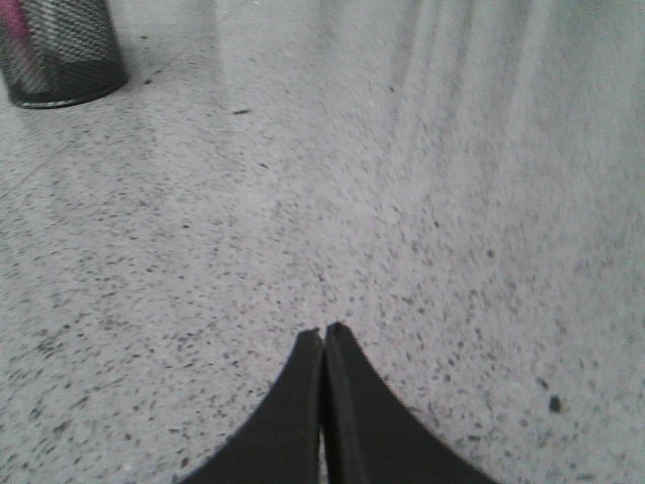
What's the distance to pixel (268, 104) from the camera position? Looks like 329 mm.
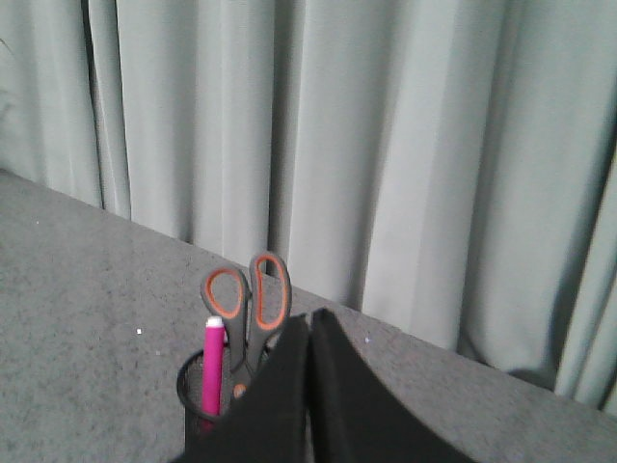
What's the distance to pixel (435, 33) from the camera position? Looks like 482 mm.
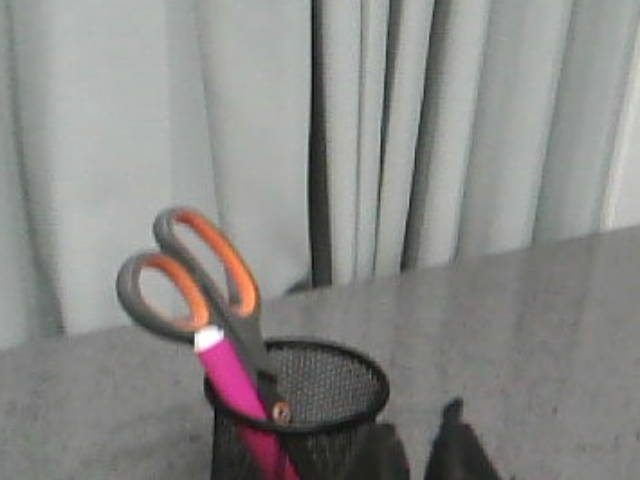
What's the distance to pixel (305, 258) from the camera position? Looks like 809 mm.
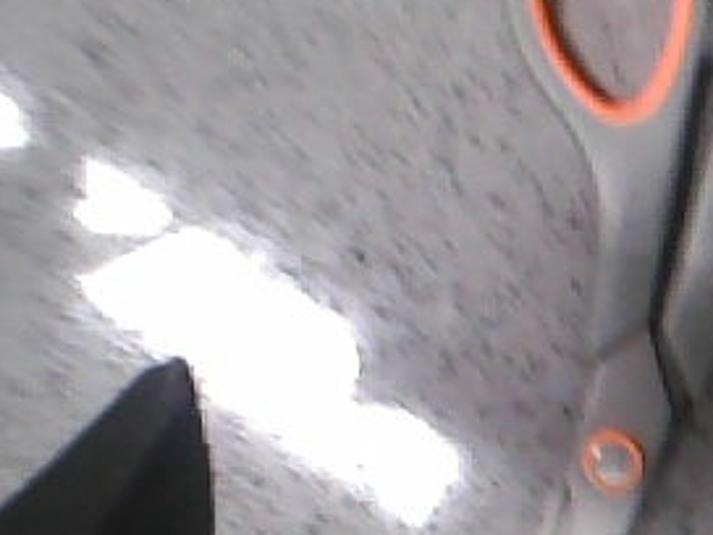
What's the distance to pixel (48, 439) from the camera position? Looks like 268 mm.
